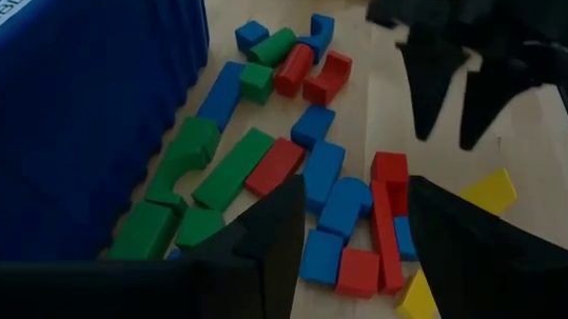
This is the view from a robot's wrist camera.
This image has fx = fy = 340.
how far is the yellow block near (420, 297) off the gripper line vertically in the hand cam
[mm] Answer: 155 millimeters down
Vertical misalignment, gripper frame, to the blue block near (319, 265): how much and which way in mm? Answer: 135 millimeters down
If the gripper were to line up with the blue block near (319, 265), would it shift left or right? Answer: Left
How far does the red block near (285, 156) sit to either side of the jaws in mm? Answer: 53 millimeters left
Measured only along the gripper's pointing direction, how far away from the fingertips is the yellow block near (420, 297) in mm? Answer: 107 millimeters
How far must the arm move sideways so the gripper is aligned with the yellow block near (420, 297) in mm? Answer: 61 millimeters right
